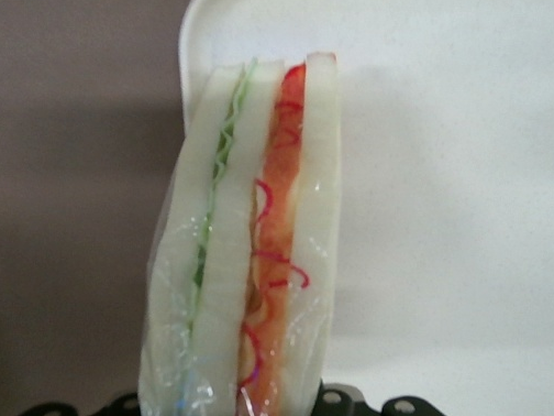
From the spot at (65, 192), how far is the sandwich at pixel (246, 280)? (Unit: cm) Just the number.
15
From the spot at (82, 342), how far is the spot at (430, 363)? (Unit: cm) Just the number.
20
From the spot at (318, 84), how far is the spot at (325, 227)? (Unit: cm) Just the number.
6
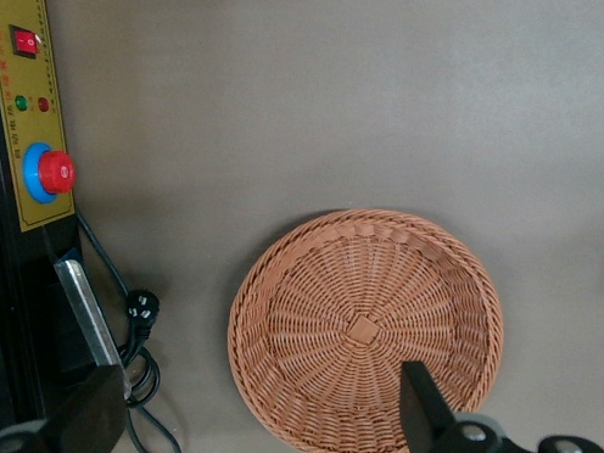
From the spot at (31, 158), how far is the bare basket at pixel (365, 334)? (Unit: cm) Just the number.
38
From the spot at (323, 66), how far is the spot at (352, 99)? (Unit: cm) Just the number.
5
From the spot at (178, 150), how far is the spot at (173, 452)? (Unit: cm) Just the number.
37
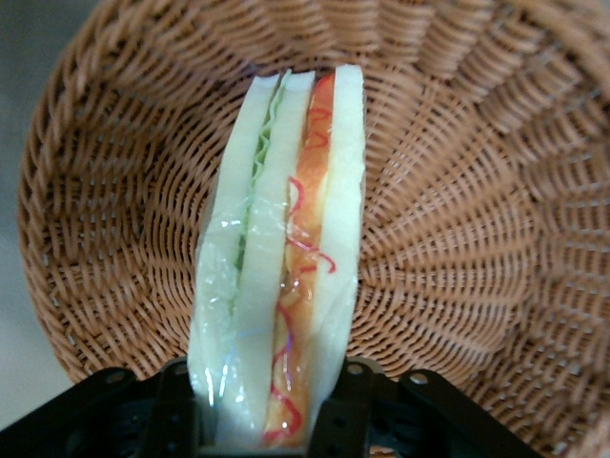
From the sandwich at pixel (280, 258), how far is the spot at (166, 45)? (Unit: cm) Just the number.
11
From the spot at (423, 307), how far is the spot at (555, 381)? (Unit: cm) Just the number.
7
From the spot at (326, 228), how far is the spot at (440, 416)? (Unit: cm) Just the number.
6
